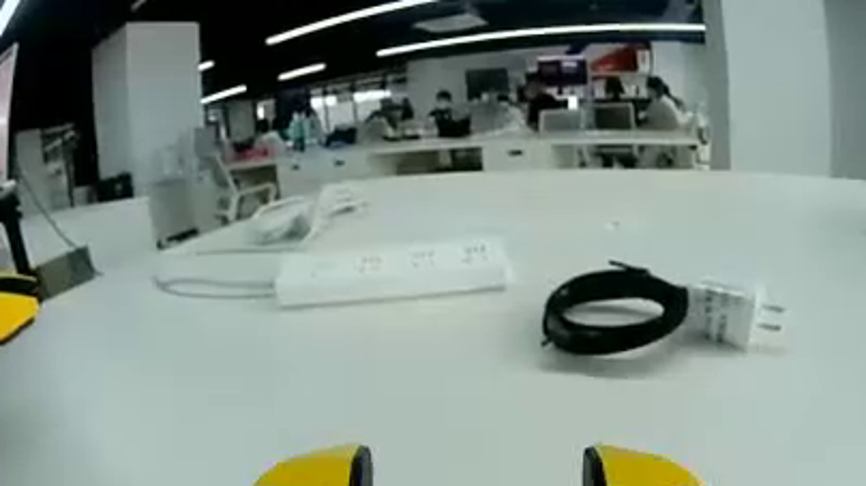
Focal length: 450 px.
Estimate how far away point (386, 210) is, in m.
0.751
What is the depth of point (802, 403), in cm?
18.4
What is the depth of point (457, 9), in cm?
478.5
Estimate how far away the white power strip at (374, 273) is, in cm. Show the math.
Physical span: about 20.5 cm
Edges: (276, 281), (509, 263)
Span in pixels = sqrt((509 - 276)^2 + (281 - 263)^2) = 234 px
Distance = focal length * physical span / span in pixels = 450 * 20.5 / 234 = 39.4 cm
